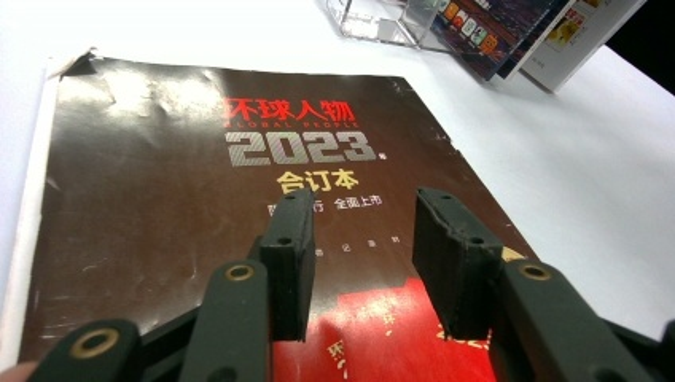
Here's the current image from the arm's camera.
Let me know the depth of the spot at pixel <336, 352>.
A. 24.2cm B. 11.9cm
B.
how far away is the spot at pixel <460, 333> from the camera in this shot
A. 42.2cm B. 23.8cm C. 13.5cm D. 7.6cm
D.
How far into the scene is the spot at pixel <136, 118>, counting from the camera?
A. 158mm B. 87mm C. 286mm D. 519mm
A.
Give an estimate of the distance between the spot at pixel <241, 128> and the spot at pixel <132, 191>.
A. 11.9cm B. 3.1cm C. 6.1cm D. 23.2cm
C.
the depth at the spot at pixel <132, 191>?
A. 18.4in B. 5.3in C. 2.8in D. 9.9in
B.
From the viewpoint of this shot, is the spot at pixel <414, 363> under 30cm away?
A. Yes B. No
A.
